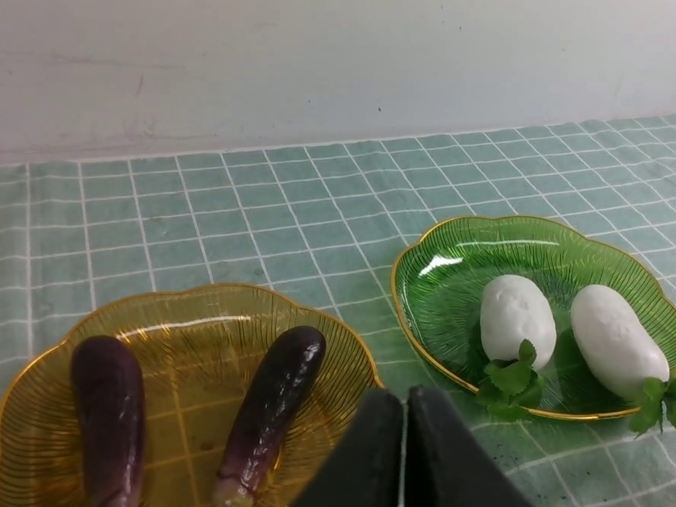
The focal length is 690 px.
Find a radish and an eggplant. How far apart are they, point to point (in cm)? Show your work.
Radish: pixel (516, 318), depth ≈ 51.8 cm
Eggplant: pixel (272, 406), depth ≈ 46.3 cm
Difference across the image ≈ 18.3 cm
Depth difference = 51.8 - 46.3 = 5.5 cm
Total distance = √(difference across the image² + depth difference²) = √(18.3² + 5.5²) = 19.1 cm
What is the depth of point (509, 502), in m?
0.080
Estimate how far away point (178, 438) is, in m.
0.477
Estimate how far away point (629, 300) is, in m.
0.624
